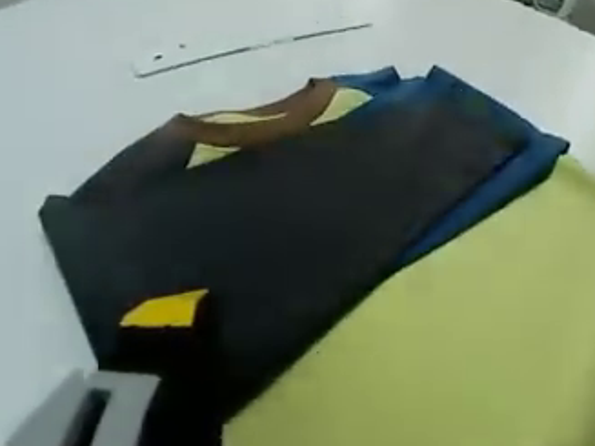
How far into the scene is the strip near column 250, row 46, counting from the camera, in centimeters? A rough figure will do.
36 cm
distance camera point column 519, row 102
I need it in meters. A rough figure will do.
0.29 m
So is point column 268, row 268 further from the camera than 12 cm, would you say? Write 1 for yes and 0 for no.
1
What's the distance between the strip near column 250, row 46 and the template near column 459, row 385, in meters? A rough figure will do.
0.35 m
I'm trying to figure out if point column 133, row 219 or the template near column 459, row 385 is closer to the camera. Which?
the template near column 459, row 385
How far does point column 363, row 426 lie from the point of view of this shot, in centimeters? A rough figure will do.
13 cm
